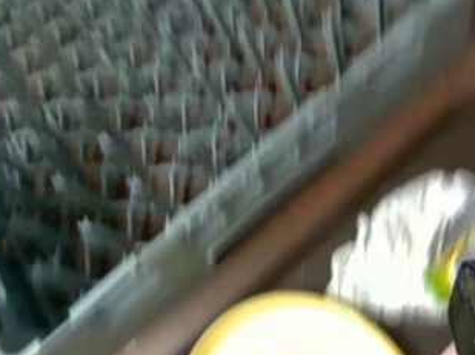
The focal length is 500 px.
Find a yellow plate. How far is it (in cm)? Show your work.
Pixel: (289, 346)
Opposite edges: (195, 345), (394, 345)
Size in pixels = 394 - 195 = 199 px
Actual size: about 15.3 cm
Distance = focal length * actual size / size in pixels = 500 * 15.3 / 199 = 38.4 cm
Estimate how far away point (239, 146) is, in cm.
47.5
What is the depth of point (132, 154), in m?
0.52
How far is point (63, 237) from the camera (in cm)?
49.7
